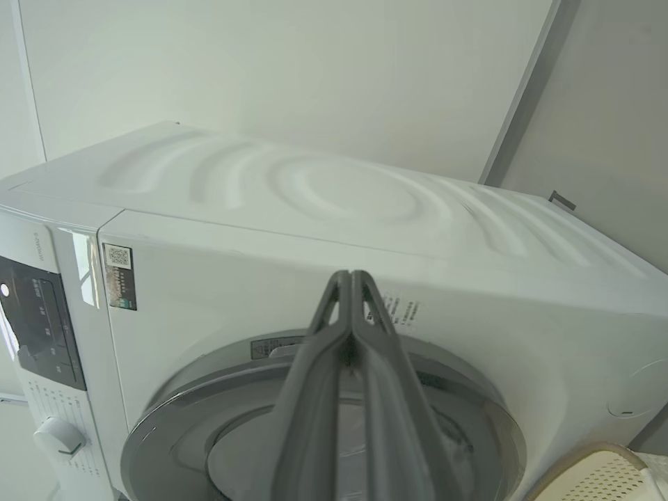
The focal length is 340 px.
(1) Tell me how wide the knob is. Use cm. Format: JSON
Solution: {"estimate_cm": 5.2}
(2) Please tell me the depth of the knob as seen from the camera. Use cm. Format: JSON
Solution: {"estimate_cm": 39.1}
